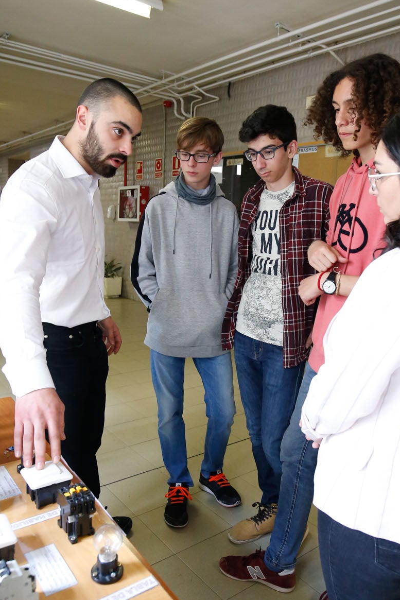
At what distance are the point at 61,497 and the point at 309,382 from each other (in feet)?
2.83

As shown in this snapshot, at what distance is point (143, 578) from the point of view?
0.88 metres

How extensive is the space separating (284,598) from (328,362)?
1.37m

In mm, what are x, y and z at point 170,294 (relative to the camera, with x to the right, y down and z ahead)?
(-125, -26, 2089)

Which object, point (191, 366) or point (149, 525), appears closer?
point (149, 525)

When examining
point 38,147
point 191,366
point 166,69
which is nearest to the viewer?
point 191,366

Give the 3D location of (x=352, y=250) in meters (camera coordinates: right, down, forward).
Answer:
(0.47, -0.15, 1.48)

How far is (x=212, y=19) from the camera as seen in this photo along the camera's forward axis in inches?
176

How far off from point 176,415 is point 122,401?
5.19 ft

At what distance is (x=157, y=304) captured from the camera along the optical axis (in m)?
2.10

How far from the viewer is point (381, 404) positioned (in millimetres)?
852

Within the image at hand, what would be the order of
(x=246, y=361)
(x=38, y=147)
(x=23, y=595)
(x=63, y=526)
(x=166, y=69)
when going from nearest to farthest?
(x=23, y=595) < (x=63, y=526) < (x=246, y=361) < (x=166, y=69) < (x=38, y=147)

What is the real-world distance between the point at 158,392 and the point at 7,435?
0.86 m

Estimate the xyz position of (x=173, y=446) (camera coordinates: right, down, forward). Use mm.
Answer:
(-122, 678, 2248)

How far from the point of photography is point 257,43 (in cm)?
504

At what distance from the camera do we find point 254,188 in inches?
79.0

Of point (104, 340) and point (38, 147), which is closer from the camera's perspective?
point (104, 340)

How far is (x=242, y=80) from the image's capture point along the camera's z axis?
590cm

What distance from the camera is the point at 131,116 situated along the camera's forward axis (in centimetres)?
151

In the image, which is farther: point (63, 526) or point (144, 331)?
point (144, 331)

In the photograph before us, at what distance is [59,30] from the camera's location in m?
5.01

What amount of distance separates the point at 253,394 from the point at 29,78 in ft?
20.8

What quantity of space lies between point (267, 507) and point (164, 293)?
1054 millimetres
